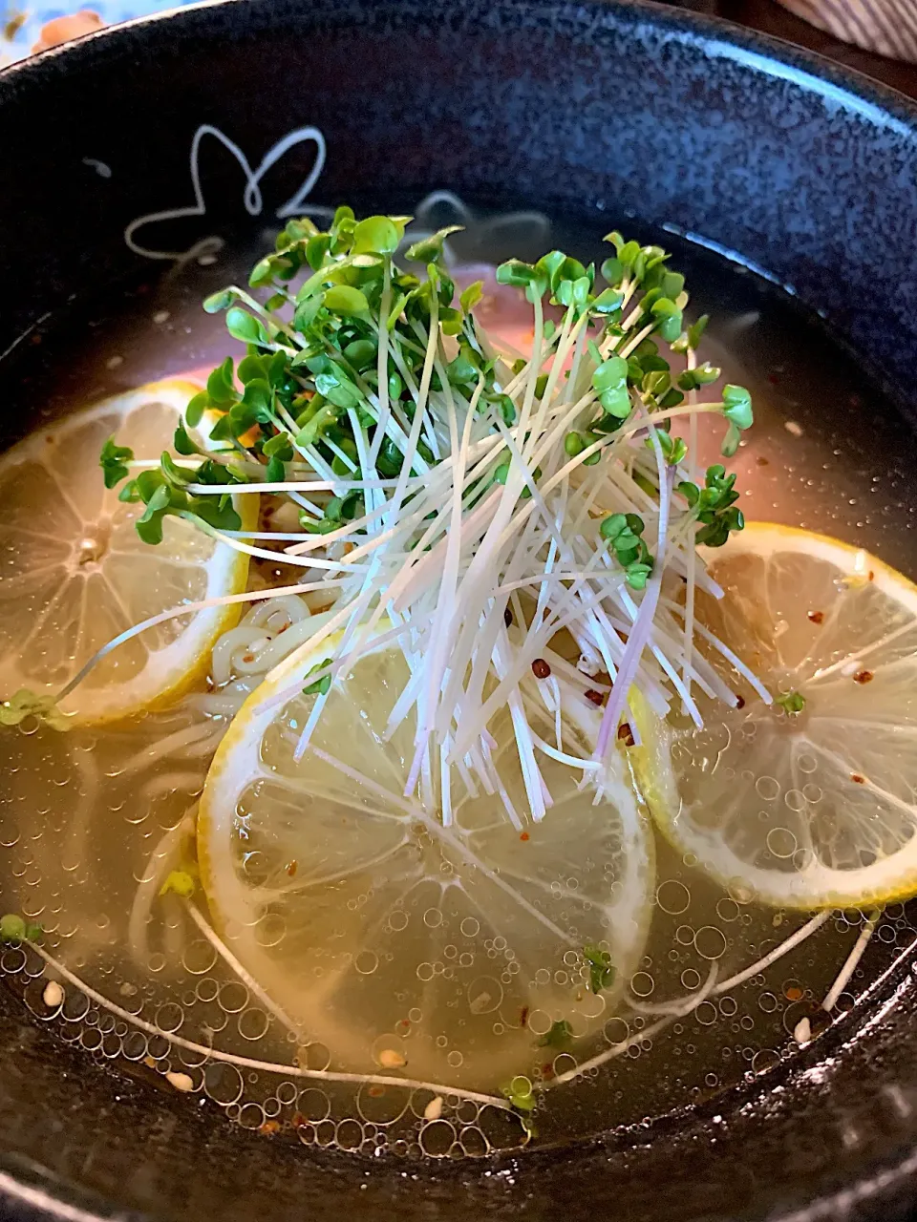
less depth (the point at (323, 681) vs the point at (53, 569)): the point at (323, 681)
the green sprout leaf at (629, 546) depth value: 19cm
the lemon slice at (411, 887) z-depth: 19cm
farther from viewpoint the point at (309, 931) vs the point at (13, 331): the point at (13, 331)
the lemon slice at (411, 887) → the point at (13, 331) length: 12cm
